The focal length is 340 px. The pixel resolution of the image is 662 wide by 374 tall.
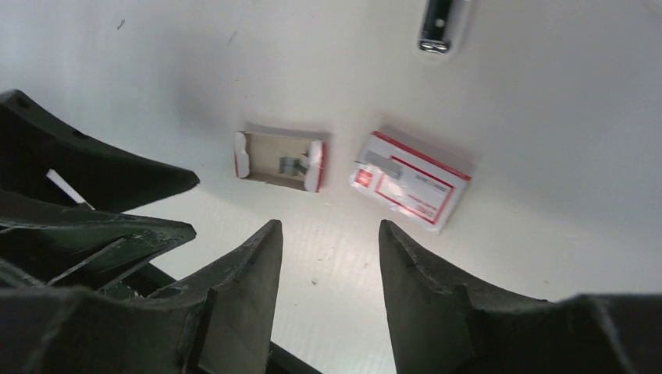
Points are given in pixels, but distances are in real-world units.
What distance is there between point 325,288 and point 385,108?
13.9cm

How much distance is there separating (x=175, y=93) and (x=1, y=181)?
0.148 metres

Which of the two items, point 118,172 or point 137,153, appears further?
point 137,153

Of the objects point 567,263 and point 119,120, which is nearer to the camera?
point 567,263

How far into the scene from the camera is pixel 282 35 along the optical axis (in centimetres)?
25.0

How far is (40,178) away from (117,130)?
148mm

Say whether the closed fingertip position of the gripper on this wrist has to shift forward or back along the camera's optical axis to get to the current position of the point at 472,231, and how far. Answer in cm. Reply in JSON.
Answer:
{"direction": "forward", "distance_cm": 5.6}

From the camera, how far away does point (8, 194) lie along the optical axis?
6.62 inches

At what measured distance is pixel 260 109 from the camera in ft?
0.870

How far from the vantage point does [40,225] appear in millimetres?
168

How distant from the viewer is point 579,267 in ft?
0.599

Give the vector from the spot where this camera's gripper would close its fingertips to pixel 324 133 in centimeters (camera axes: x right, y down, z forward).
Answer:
(-0.5, -5.6, 9.4)

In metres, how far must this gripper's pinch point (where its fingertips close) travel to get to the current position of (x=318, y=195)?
0.101

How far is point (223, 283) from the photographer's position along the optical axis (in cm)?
7.9

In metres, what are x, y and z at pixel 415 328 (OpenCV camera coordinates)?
(0.020, 0.035, 0.083)

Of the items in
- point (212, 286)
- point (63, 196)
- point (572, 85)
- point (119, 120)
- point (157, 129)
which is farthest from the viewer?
point (119, 120)

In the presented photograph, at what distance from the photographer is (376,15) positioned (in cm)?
21.7

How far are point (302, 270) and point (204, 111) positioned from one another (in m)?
0.161

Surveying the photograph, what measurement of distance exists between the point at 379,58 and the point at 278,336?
232 millimetres

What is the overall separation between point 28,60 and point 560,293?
23.34 inches

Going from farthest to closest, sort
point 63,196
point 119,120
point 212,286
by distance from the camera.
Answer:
1. point 119,120
2. point 63,196
3. point 212,286

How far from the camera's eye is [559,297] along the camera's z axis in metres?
0.188

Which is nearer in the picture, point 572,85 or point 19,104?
point 572,85

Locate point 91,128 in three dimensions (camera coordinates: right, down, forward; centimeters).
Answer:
(-26.8, -6.5, 36.7)

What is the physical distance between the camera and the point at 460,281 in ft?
0.269

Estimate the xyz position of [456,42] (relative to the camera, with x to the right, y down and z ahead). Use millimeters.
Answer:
(73, -86, 198)

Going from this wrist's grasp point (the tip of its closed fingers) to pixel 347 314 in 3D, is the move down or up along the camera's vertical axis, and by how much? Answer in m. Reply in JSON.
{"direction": "down", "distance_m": 0.077}
